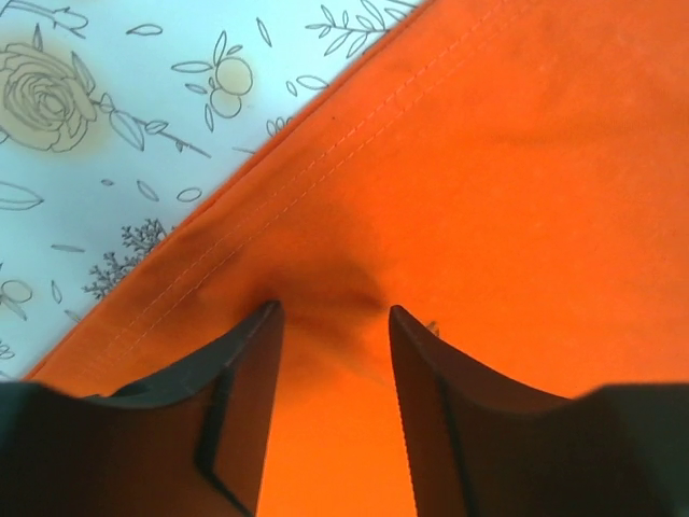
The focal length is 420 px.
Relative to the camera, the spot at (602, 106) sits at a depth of fourteen centimetres.
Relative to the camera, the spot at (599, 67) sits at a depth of thirteen centimetres.
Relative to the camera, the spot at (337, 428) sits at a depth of eighteen centimetres.
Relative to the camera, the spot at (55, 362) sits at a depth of fifteen centimetres.
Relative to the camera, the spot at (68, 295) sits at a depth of fourteen centimetres.
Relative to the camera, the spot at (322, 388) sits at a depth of seventeen centimetres.
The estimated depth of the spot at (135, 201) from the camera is thirteen centimetres.
